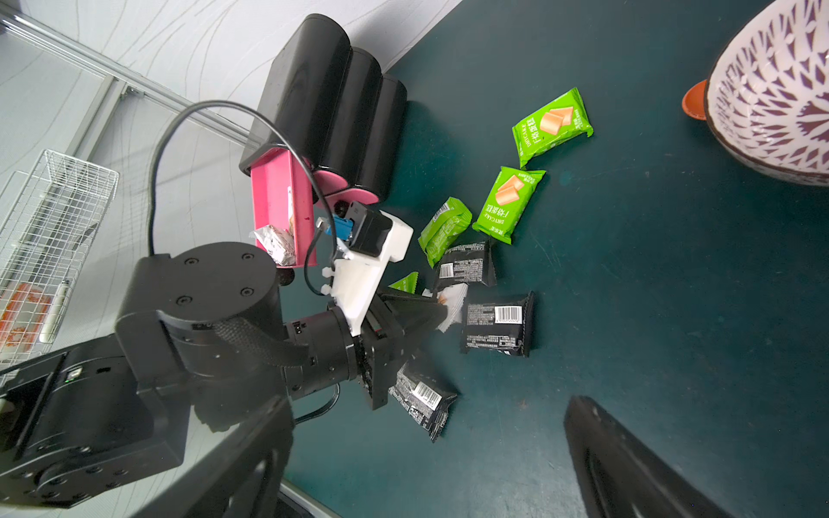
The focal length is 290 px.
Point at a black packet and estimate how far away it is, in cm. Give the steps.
Position in the image: (499, 320)
Edge pixels: (463, 320), (532, 324)
Span in pixels = sqrt((532 - 463)**2 + (324 - 320)**2) = 69 px
True span ~ 7.1 cm
Distance from the camera = focal length * true span / span in pixels = 290 * 7.1 / 69 = 29.8 cm
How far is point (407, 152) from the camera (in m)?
0.482
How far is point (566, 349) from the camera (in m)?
0.248
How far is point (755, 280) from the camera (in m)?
0.185
